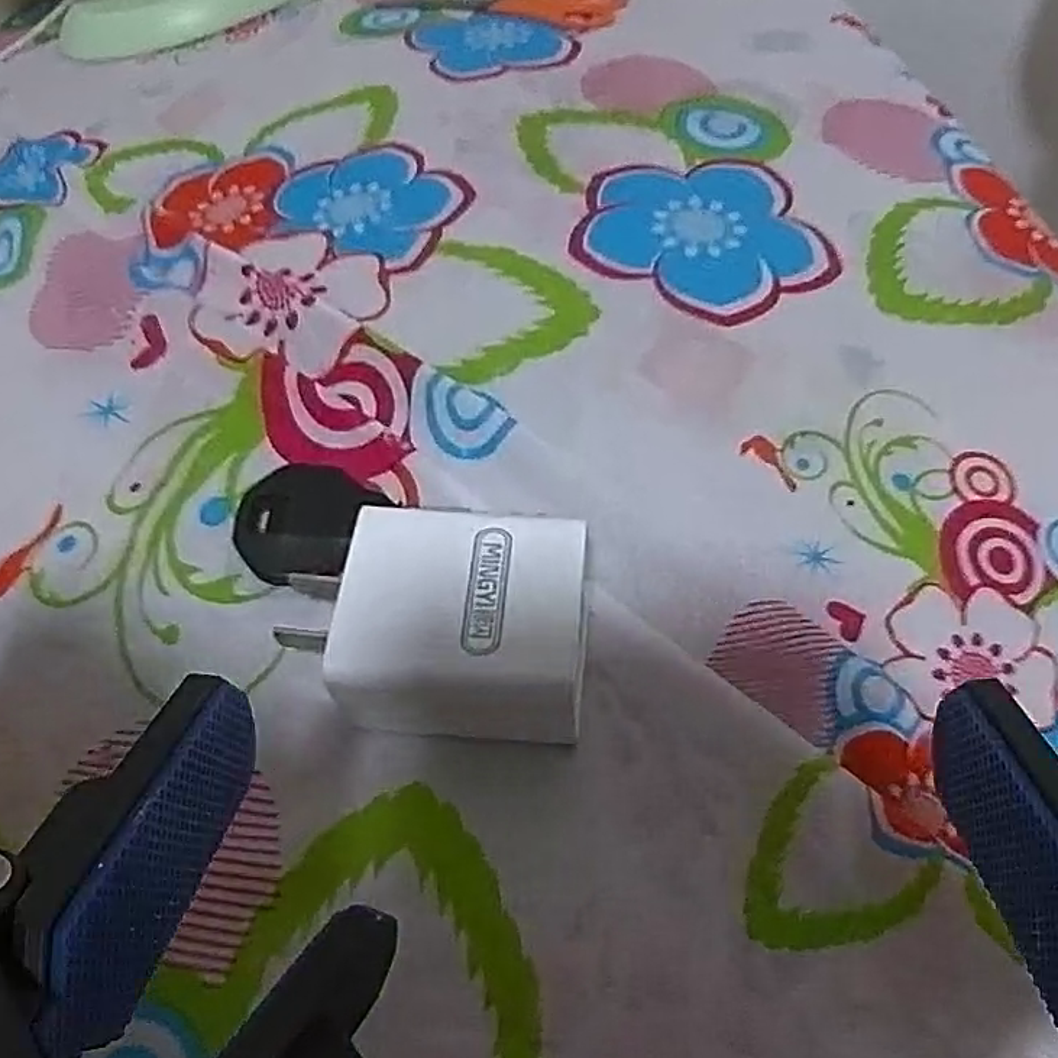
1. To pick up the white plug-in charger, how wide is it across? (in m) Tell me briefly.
Measured across, the white plug-in charger comes to 0.046 meters.
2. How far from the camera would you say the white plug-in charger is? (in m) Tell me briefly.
The white plug-in charger appears at a camera distance of 0.152 meters.
